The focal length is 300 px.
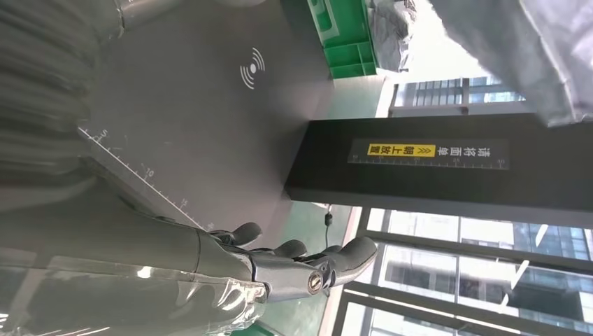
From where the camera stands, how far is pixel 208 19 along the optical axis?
0.994 ft

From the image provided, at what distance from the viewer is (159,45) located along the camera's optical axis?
0.834 feet

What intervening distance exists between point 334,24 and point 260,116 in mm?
271

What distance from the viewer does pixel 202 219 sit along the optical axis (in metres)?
0.309

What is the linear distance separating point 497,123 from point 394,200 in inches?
6.38

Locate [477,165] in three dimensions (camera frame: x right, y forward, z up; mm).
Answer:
(217, 357, 8)

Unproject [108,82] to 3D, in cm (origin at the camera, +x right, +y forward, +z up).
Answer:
(-13.7, 21.9, 6.5)

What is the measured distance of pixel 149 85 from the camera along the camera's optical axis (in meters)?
0.248

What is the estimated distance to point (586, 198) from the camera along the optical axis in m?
0.298

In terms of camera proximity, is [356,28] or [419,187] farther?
[356,28]

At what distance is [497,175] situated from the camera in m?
0.342

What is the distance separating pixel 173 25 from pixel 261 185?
20.8 centimetres

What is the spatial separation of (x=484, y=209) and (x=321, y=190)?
0.649 feet

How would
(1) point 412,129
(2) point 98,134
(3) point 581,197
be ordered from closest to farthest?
1. (2) point 98,134
2. (3) point 581,197
3. (1) point 412,129

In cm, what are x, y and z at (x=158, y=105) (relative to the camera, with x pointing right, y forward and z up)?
(-11.7, 25.7, 5.7)

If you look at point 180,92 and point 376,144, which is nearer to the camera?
point 180,92

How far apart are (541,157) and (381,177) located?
17.5 centimetres

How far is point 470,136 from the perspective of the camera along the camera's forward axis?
0.379 metres

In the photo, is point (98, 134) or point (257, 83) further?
point (257, 83)

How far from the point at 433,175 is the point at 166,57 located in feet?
1.054

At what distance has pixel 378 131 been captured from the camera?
438mm

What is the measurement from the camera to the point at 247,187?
1.221 ft

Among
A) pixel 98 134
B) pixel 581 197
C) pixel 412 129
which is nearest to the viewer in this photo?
pixel 98 134
